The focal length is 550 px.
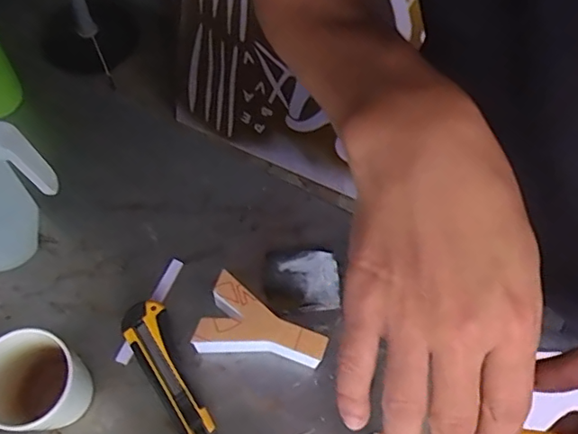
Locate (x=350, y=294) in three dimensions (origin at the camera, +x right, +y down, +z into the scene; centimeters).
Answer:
(2.7, 3.4, 24.4)

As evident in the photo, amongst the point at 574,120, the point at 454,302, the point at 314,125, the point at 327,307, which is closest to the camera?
the point at 454,302

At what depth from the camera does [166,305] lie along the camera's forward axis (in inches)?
20.27

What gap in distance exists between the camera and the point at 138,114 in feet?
4.602

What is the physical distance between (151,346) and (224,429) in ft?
0.320

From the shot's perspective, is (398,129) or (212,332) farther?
(212,332)

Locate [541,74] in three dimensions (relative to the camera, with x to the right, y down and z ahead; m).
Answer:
(0.112, -0.064, 0.252)

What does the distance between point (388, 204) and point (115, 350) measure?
35.5 cm

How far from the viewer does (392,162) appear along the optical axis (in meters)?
0.232

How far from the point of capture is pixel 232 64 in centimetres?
125.3

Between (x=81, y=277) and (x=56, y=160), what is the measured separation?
966 mm

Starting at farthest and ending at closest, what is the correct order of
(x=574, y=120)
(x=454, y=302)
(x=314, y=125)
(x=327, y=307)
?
(x=314, y=125), (x=327, y=307), (x=574, y=120), (x=454, y=302)

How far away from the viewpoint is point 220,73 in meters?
1.280

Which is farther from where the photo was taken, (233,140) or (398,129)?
(233,140)

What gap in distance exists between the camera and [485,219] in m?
0.228

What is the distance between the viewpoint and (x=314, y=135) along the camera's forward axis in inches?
51.95

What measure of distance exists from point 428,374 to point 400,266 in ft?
0.165

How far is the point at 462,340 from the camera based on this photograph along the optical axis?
0.747ft

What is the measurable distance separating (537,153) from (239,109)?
3.654 ft

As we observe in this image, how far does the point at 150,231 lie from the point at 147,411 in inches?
6.79

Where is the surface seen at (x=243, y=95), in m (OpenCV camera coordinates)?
(-0.109, -0.289, 1.313)

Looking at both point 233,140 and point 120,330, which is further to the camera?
point 233,140

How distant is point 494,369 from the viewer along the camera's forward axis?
234mm
